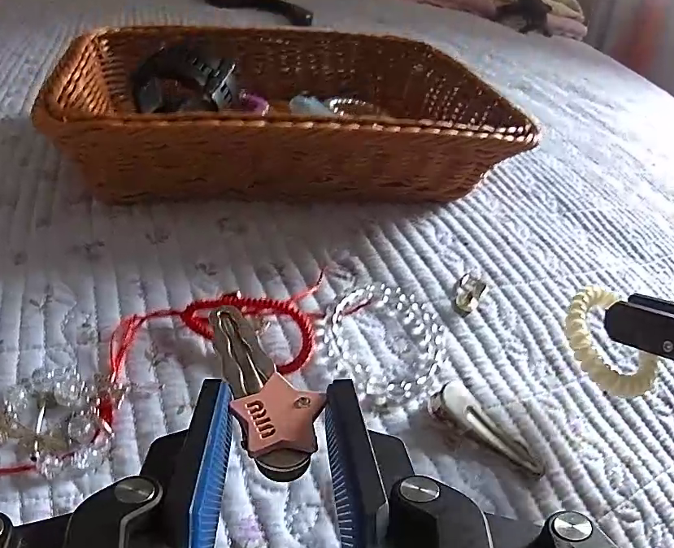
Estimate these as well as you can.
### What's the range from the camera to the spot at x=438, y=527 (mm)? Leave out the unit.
67

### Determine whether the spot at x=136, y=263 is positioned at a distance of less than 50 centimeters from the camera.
yes

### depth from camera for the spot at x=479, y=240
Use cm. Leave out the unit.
29.4

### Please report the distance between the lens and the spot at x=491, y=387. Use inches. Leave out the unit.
8.2

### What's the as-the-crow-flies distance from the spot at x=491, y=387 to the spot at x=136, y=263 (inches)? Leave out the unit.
6.7

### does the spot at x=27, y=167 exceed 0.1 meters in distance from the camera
yes

